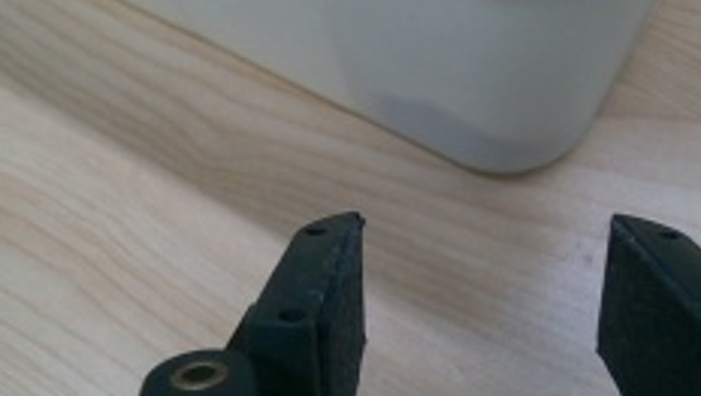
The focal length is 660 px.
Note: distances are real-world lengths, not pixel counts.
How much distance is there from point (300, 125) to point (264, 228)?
33 mm

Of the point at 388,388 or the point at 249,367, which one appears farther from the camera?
the point at 388,388

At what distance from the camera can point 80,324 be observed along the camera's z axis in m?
0.175

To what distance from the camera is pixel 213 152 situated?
0.193m

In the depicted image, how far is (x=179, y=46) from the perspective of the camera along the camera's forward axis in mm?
212

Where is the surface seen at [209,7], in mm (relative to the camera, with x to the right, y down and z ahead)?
(-36, -49, 181)

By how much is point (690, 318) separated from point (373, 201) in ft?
0.369

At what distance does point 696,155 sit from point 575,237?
0.042 m

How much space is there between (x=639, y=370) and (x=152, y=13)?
180 millimetres

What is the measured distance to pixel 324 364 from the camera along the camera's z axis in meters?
0.076

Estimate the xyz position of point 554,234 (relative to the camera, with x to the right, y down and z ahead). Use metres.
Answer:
(0.053, 0.009, 0.165)

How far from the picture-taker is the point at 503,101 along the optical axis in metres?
0.138

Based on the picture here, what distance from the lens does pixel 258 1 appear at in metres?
0.162

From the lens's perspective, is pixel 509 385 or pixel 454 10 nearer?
pixel 454 10

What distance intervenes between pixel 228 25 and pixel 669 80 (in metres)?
0.123

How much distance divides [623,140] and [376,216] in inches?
2.79

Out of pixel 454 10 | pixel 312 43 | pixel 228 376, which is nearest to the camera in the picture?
pixel 228 376

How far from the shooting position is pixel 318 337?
75 millimetres

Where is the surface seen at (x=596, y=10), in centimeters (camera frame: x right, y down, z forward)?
(4.3, -3.2, 11.1)

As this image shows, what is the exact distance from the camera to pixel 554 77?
0.128 metres

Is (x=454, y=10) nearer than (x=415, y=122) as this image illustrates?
Yes

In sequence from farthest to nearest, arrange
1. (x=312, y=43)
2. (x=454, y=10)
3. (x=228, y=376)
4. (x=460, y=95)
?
1. (x=312, y=43)
2. (x=460, y=95)
3. (x=454, y=10)
4. (x=228, y=376)

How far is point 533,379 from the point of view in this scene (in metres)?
0.149
